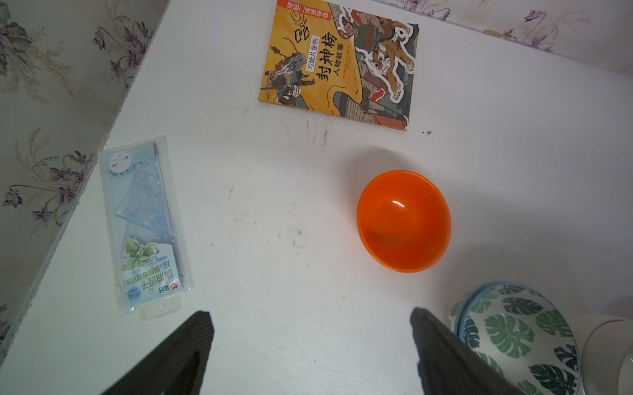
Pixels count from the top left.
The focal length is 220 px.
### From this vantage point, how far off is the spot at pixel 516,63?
Roughly 37.9 cm.

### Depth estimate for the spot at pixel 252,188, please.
Roughly 31.0 cm.

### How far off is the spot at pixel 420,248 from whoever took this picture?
Roughly 27.4 cm.

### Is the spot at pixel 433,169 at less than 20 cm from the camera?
No.

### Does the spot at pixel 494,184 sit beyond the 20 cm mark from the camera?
Yes.

